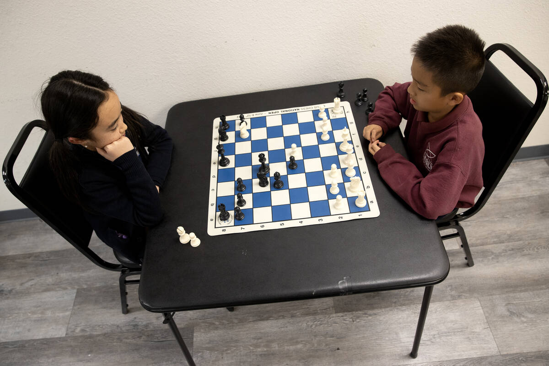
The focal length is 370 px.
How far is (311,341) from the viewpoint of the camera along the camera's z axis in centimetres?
181

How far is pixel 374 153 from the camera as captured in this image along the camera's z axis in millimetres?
1387

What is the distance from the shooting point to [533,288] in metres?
1.83

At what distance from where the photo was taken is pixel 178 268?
3.92 feet

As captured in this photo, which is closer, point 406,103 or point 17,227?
point 406,103

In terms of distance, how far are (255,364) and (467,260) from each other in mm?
1225

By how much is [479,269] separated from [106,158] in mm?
1883

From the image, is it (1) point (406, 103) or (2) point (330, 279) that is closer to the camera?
(2) point (330, 279)

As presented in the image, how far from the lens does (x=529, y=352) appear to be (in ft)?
5.43

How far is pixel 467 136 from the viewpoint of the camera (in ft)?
4.08

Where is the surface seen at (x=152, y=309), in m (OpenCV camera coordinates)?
(-0.37, 0.39, 1.12)

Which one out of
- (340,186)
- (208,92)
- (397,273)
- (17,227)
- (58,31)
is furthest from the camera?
(17,227)

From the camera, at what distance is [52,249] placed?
7.65 ft

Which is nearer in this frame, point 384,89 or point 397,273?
point 397,273

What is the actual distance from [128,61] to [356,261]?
1.39 meters

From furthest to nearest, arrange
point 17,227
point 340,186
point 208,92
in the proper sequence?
point 17,227
point 208,92
point 340,186

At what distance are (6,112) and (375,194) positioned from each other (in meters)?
1.91

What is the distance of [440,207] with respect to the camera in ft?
3.85

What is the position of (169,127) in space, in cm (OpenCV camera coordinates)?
(-49, -26, 171)

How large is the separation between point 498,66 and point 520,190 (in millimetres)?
805

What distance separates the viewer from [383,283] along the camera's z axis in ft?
3.58

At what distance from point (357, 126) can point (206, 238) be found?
783 mm

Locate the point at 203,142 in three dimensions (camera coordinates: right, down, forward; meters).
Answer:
(-0.31, -0.18, 1.60)
